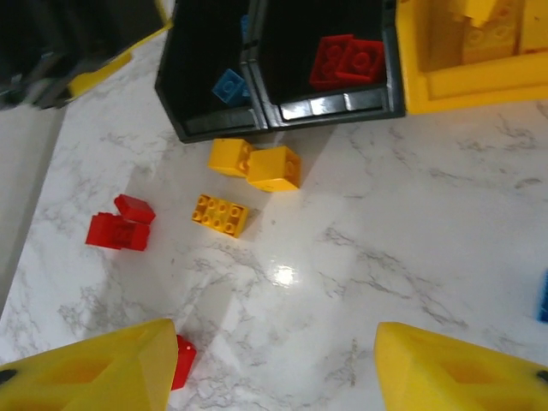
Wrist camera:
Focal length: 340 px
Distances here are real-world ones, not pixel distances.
The direct distance between the point at (23,47) and the point at (430,276) works out to 28 cm.
Looking through the camera, the point at (511,44) is about 23 cm away.
The camera is separated from the point at (78,74) by 17 cm.
The straight-line distance between the point at (42,314) and the point at (451,175) is 56 cm.
Relative to the camera, the point at (451,175) sits at a depth of 25 cm.
